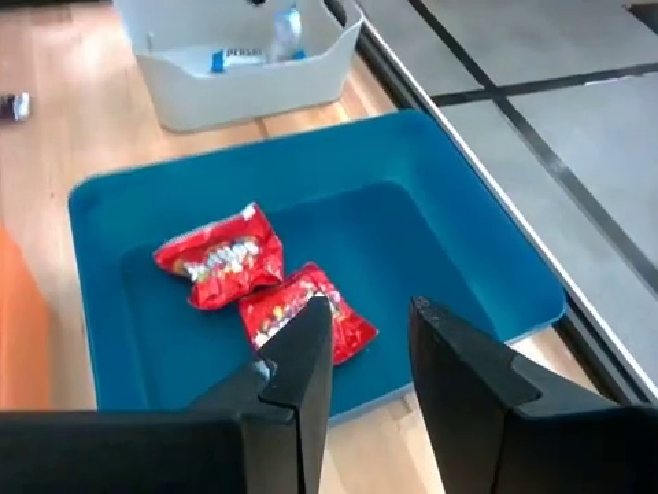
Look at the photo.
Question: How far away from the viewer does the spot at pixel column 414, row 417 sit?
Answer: 0.274m

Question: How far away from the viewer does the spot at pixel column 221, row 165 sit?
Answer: 0.305m

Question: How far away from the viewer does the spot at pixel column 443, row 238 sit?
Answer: 0.349m

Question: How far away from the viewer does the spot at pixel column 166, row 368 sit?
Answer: 0.278m

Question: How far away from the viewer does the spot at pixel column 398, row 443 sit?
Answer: 0.264m

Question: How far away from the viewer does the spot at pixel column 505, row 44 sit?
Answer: 2.101m

